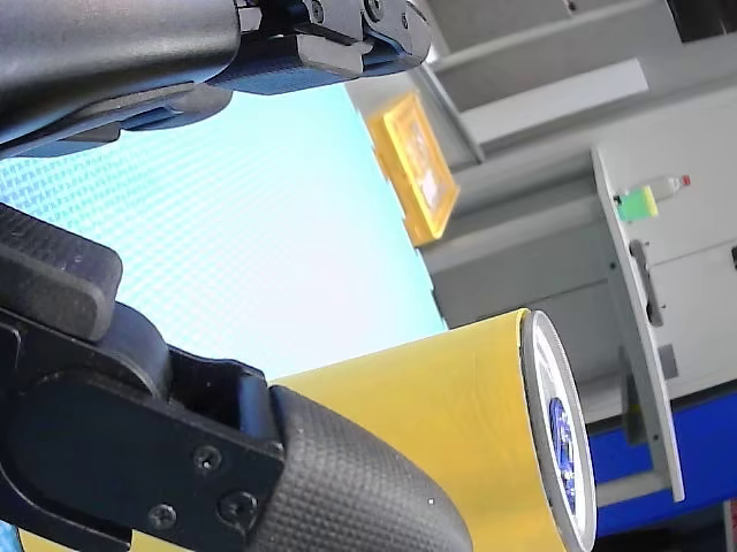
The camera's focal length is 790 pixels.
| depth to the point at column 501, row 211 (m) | 2.4 |
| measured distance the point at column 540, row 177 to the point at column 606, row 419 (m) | 0.9 |
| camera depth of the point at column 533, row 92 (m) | 2.5 |
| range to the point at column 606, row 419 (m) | 2.5 |
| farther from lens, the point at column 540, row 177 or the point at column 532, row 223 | point at column 540, row 177 |
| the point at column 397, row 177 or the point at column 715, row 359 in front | point at column 397, row 177 |
